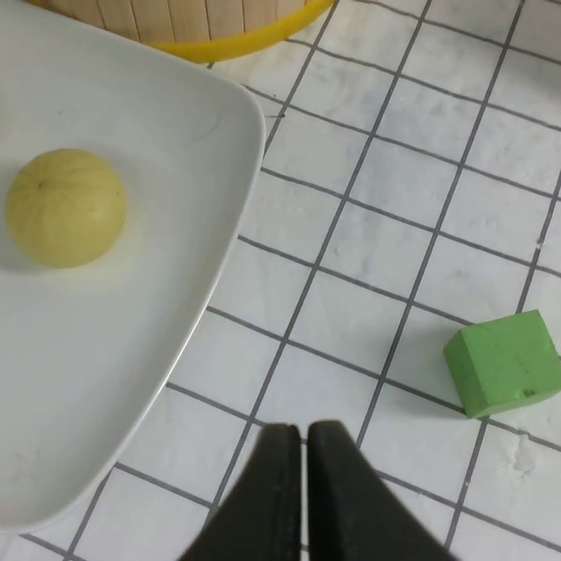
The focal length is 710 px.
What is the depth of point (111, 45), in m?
0.365
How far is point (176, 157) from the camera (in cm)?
35.6
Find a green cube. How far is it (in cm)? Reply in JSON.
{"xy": [500, 353], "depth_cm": 29.0}
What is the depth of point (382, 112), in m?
0.375
